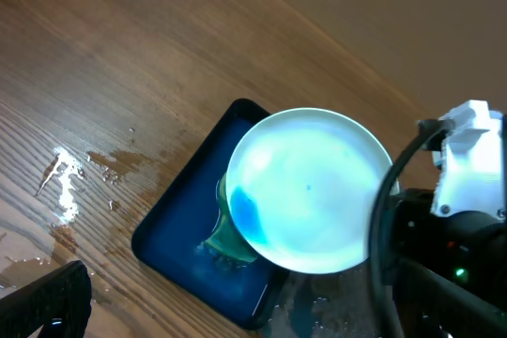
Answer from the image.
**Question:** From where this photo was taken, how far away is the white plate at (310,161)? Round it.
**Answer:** Maybe 33 centimetres.

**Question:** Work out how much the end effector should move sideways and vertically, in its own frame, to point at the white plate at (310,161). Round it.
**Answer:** It's 7 centimetres right and 6 centimetres down in the gripper's frame.

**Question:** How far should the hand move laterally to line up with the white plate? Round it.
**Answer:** Should be 7 centimetres right.

